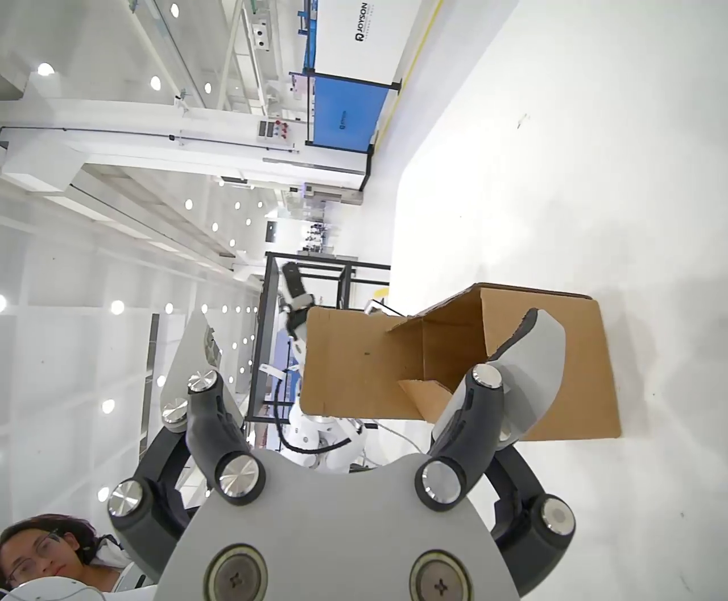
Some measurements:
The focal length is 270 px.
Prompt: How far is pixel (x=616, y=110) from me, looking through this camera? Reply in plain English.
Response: 0.150 m, roughly.

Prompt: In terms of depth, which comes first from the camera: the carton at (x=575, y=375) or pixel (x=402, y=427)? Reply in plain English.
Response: The carton at (x=575, y=375) is nearer.

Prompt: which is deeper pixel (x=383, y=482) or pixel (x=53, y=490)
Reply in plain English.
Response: Pixel (x=53, y=490) is deeper.

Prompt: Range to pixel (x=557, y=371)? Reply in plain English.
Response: Depth: 0.078 m.

